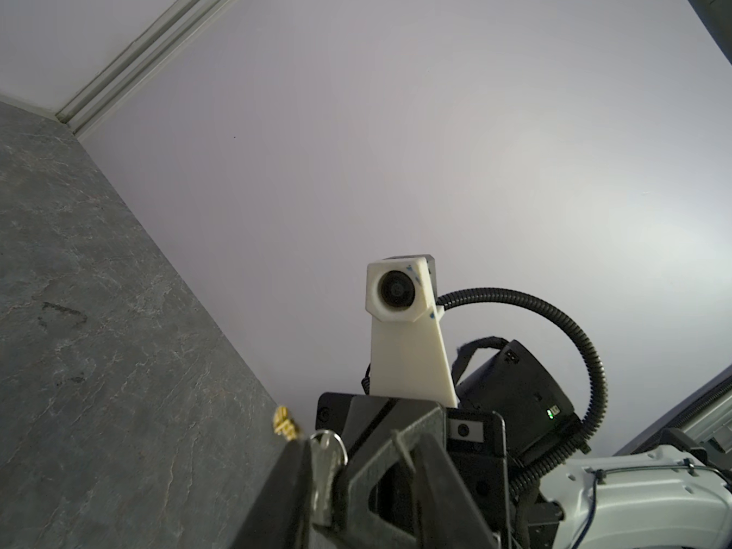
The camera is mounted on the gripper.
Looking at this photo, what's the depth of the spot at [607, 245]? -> 64.9 centimeters
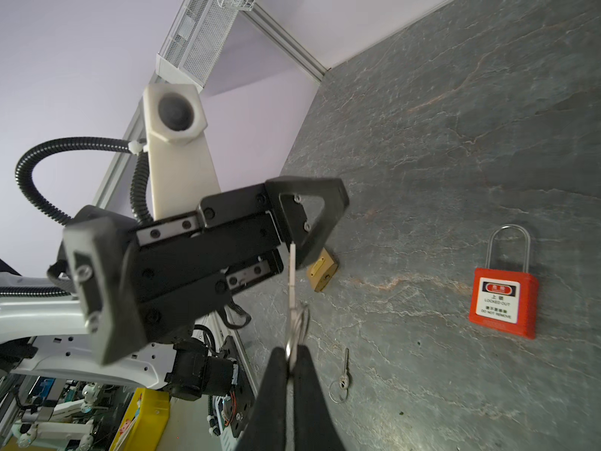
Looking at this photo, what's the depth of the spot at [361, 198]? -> 42.3 centimeters
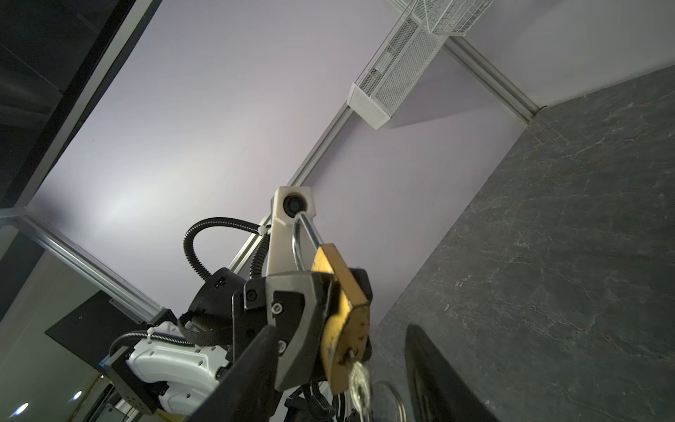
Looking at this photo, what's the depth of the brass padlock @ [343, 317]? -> 10.6 centimeters
